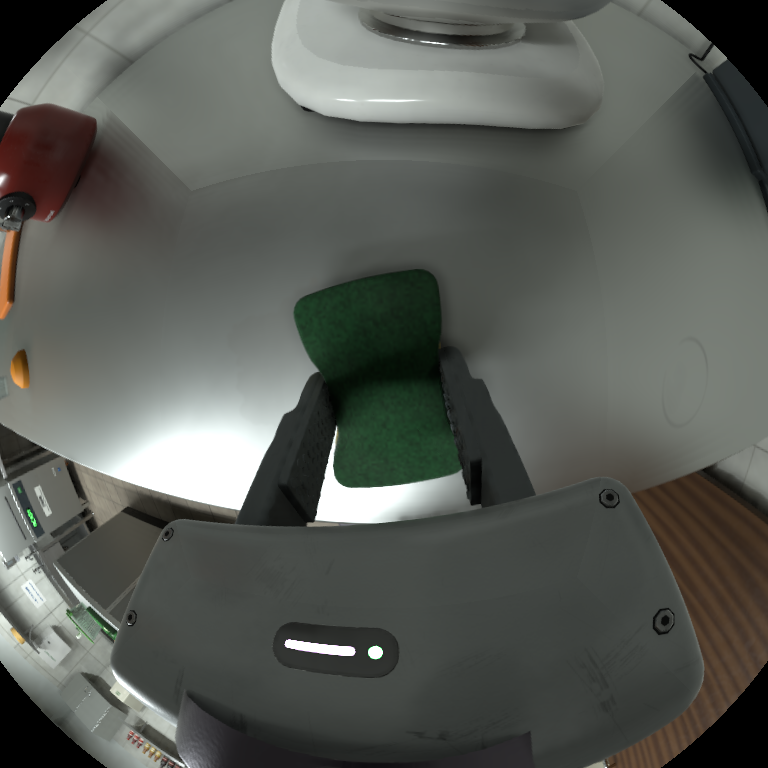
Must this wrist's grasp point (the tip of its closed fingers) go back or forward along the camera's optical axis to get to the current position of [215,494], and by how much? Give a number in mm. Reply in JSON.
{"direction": "forward", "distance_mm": 41}

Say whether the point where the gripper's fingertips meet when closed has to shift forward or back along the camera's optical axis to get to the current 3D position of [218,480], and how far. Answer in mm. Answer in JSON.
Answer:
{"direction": "forward", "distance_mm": 37}

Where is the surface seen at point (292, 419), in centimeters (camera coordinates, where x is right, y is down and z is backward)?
(-3.5, 1.3, -10.4)

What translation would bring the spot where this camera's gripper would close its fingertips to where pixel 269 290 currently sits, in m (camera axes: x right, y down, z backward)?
(-0.068, -0.047, -0.005)

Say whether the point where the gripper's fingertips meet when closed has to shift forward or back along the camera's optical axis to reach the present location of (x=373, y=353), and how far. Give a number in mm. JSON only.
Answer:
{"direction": "back", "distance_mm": 27}

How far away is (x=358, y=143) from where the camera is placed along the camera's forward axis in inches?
5.00

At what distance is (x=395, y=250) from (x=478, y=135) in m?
0.10

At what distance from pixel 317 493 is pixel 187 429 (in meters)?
0.15

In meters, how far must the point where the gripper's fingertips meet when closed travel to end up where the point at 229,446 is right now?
0.12

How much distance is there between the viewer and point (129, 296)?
0.16 metres

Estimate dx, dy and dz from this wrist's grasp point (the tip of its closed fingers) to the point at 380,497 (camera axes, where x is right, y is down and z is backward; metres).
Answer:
(-0.003, 0.079, -0.023)

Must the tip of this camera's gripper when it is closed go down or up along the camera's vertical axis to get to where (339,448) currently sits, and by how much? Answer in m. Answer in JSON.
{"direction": "down", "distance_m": 0.038}

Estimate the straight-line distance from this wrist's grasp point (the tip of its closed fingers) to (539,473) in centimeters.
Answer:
11.6

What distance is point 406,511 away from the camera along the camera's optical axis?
170 millimetres

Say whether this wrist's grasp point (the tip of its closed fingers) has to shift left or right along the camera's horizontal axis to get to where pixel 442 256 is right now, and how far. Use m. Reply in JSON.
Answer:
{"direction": "right", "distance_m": 0.029}

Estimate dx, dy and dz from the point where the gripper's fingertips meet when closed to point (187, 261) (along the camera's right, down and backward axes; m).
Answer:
(-0.137, -0.077, -0.006)

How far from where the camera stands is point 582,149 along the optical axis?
0.357ft

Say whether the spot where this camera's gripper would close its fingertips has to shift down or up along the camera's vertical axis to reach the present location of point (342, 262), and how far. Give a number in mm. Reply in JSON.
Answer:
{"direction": "up", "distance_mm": 58}

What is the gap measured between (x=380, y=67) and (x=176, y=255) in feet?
0.59

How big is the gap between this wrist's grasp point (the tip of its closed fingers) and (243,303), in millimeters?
96
